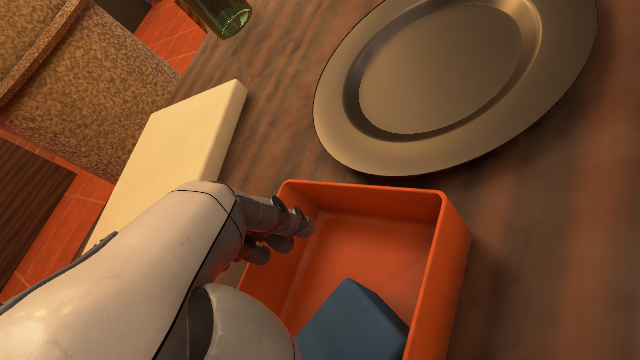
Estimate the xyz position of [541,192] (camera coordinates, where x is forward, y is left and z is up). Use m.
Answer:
(0.242, -0.148, -0.008)

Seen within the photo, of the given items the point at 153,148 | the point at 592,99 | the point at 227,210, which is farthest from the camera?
the point at 153,148

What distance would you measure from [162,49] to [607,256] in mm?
4129

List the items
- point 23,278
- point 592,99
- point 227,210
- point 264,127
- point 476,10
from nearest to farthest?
point 227,210 → point 592,99 → point 476,10 → point 264,127 → point 23,278

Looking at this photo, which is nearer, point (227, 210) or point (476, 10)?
point (227, 210)

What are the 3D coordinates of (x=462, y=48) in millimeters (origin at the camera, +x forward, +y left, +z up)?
(336, -132, 122)

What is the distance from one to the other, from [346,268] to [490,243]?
10.9 centimetres

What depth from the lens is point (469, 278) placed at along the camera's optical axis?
9.49 inches

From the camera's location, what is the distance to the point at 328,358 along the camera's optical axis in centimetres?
21.6

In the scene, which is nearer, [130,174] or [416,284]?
[416,284]

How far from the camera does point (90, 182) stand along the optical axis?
2.988 meters

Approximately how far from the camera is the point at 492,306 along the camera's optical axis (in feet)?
0.740

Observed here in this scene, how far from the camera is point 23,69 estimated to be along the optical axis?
819mm

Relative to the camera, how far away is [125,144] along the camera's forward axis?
1.039 metres

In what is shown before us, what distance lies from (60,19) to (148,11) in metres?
4.791

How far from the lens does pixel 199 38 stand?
3.206 m

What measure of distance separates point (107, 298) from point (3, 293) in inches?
150.90

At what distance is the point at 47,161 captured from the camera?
10.162ft

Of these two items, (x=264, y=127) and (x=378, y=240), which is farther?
(x=264, y=127)

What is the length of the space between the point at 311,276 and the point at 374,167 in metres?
0.107

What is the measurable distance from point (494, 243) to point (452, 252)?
41mm

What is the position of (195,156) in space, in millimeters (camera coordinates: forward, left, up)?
(471, 162, 31)

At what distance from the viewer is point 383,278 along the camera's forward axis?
0.888ft
